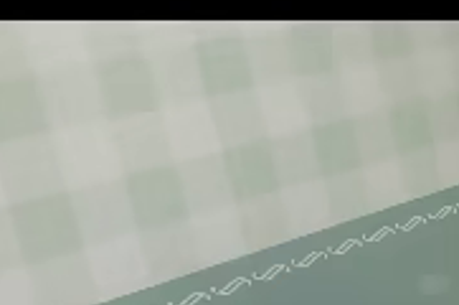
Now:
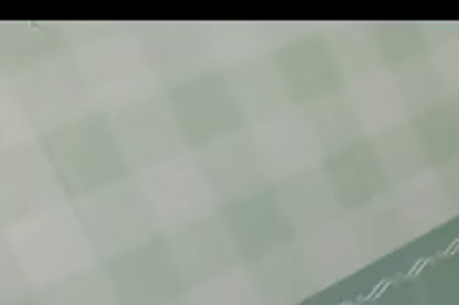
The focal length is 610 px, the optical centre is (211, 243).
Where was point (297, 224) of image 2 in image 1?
[368, 149]
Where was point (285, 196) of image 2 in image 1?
[361, 125]
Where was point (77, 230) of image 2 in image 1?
[209, 115]
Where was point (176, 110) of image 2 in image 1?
[290, 42]
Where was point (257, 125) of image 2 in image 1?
[347, 66]
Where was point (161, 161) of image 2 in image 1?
[275, 78]
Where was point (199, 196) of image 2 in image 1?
[299, 111]
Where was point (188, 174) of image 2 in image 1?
[293, 92]
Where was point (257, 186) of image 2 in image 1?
[342, 113]
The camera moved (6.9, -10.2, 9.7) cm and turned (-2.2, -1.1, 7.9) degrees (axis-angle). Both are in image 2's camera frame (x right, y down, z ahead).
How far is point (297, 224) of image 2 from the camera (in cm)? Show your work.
In image 1: (368, 149)
Lens distortion: small
Without the rotation = (368, 149) rotated by (2.2, 1.1, -7.9) degrees = (365, 103)
Shift in y = 103 - 224 = -121 px
Pixels from centre = 103 - 243 = -140 px
Depth = (focal length * move down - pixels from centre * move ahead) / shift = (610 * (-10.2) - (-140) * 9.7) / (-121) = (-6222 - (-1358)) / (-121) = -4864 / (-121) = 40.2 cm
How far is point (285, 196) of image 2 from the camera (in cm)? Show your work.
In image 1: (361, 125)
Lens distortion: small
Without the rotation = (361, 125) rotated by (2.2, 1.1, -7.9) degrees = (355, 79)
Shift in y = 79 - 196 = -117 px
Pixels from centre = 79 - 243 = -164 px
Depth = (focal length * move down - pixels from centre * move ahead) / shift = (610 * (-10.2) - (-164) * 9.7) / (-117) = (-6222 - (-1590.8)) / (-117) = -4631.2 / (-117) = 39.6 cm
